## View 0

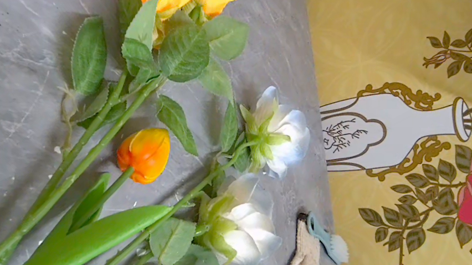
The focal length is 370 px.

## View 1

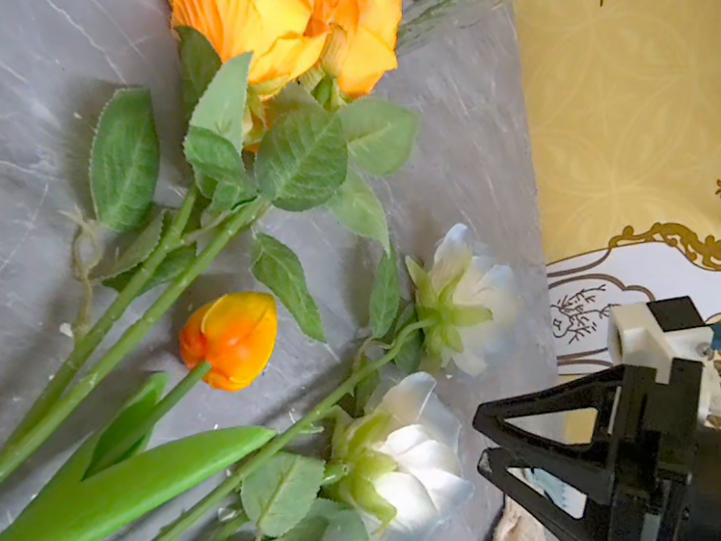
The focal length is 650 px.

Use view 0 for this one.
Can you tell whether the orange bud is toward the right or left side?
Left
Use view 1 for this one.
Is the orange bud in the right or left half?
Left
